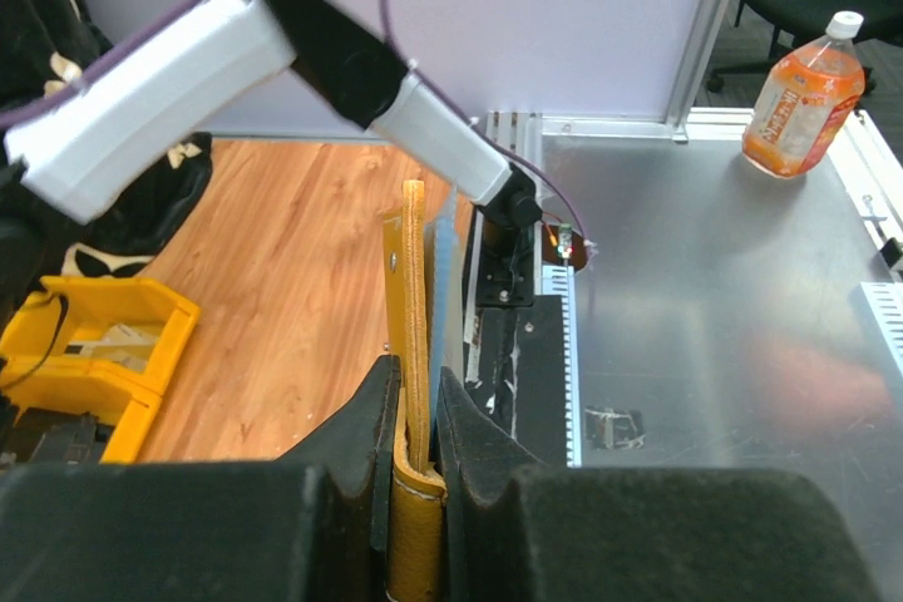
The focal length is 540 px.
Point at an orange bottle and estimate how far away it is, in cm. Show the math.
Pixel: (814, 87)
Opposite edges: (773, 67), (847, 114)
Span in the image = √((847 - 773)² + (114 - 67)²) = 88 px
Actual span ≈ 10.7 cm
Depth = focal length · actual span / span in the image = 540 · 10.7 / 88 = 65.7 cm
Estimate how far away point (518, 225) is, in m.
0.61
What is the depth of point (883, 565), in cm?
45.6
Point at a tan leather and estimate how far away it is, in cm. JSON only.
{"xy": [419, 494], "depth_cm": 8.5}
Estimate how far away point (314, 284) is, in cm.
69.7
